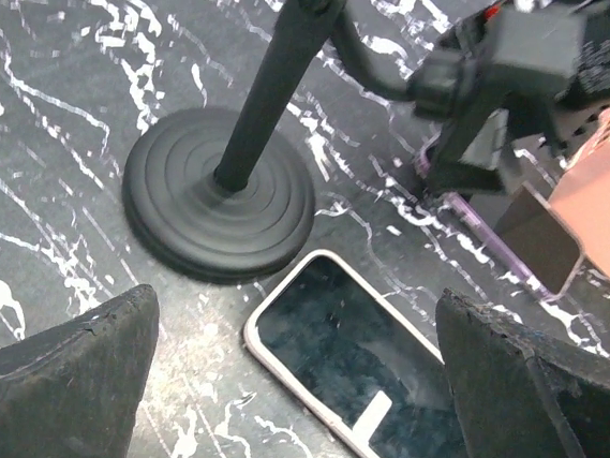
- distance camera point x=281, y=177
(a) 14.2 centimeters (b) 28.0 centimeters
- b
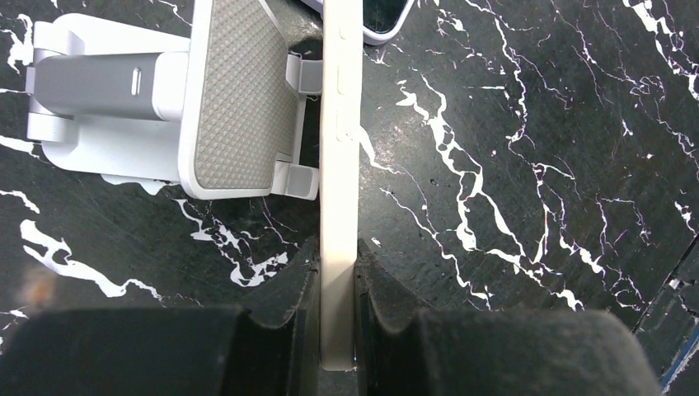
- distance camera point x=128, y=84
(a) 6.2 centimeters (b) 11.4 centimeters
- b
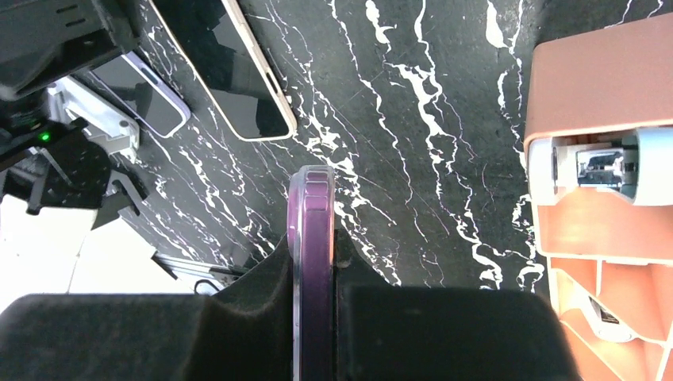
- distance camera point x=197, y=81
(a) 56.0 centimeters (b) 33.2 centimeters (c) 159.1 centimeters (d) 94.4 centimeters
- b
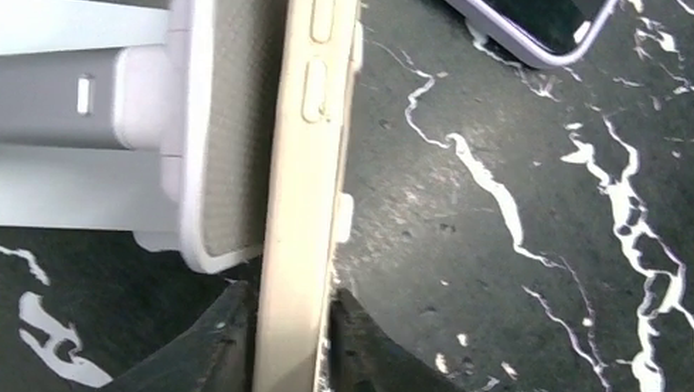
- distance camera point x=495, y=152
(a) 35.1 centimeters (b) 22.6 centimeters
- b
